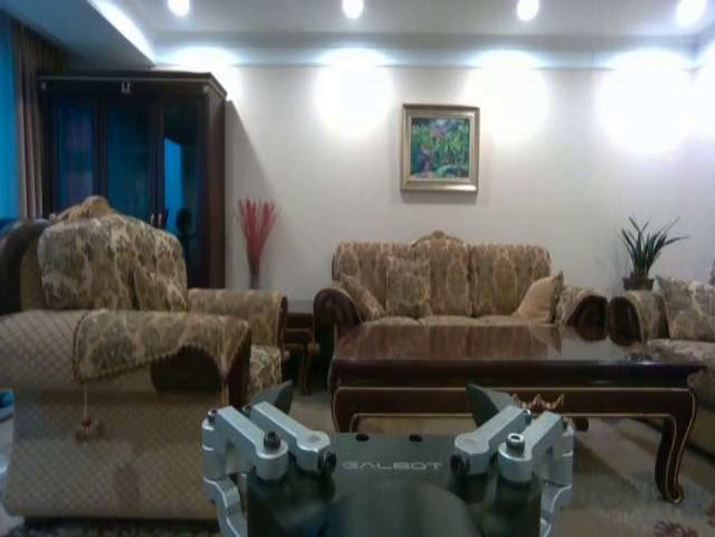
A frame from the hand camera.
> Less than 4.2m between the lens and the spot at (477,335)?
Yes.
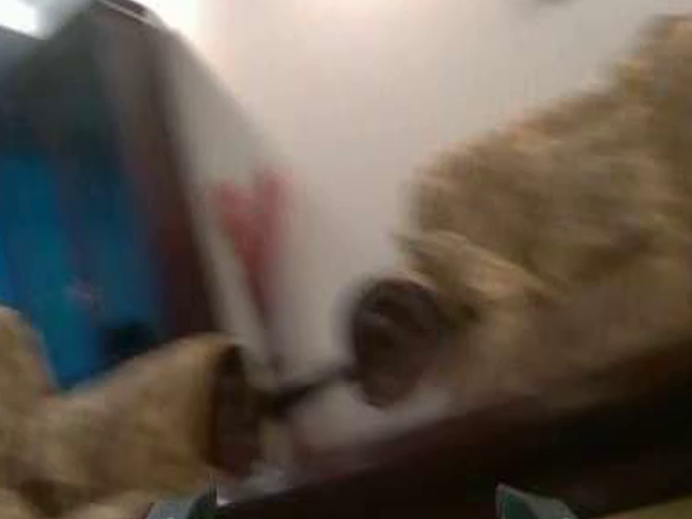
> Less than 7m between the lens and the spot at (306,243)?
Yes.
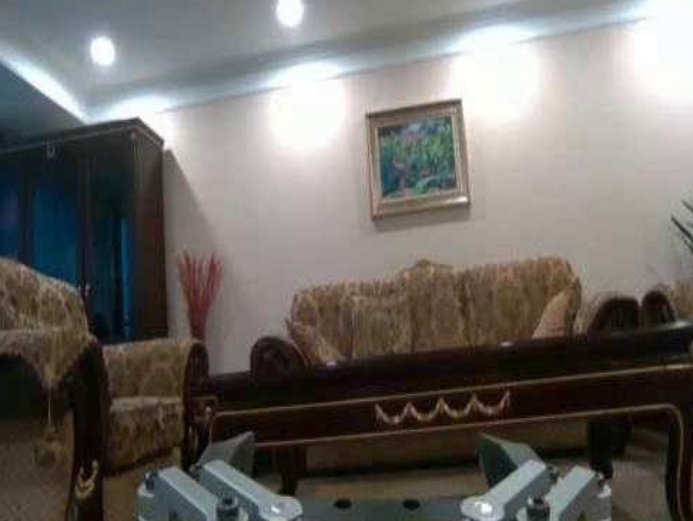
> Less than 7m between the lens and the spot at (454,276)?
Yes.
